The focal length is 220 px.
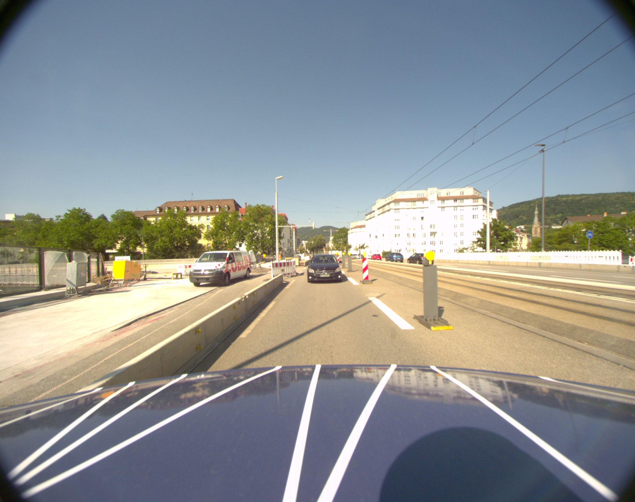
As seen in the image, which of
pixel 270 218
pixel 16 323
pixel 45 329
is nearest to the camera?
pixel 45 329

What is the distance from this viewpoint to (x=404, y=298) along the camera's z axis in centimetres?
764

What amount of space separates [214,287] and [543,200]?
1237 inches

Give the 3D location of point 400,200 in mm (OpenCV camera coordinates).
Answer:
(28595, -18560, 78040)

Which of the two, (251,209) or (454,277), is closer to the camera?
(454,277)

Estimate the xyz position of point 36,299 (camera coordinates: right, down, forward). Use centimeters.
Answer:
(-1043, 170, 823)

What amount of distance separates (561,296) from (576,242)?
227 ft

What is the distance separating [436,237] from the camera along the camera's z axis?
76083mm

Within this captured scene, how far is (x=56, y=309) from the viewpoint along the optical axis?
7.69 meters

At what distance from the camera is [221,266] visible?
12166mm

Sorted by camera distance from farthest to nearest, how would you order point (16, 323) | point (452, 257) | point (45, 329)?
point (452, 257), point (16, 323), point (45, 329)

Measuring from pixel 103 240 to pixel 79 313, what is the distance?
7918 centimetres

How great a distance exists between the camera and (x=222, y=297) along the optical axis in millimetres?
8854

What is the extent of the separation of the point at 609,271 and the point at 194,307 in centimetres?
2495

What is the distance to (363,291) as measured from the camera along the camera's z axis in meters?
9.58

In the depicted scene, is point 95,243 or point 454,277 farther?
point 95,243

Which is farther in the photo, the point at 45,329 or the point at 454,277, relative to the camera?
the point at 454,277

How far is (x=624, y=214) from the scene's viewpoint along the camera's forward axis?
2064 inches

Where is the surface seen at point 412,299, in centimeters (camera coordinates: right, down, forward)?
(311, 151, 736)

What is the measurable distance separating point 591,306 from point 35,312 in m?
16.1

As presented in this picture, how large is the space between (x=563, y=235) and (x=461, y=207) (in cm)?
2660

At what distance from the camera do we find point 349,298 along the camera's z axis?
7848 mm

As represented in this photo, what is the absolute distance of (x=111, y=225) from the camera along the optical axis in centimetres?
6581
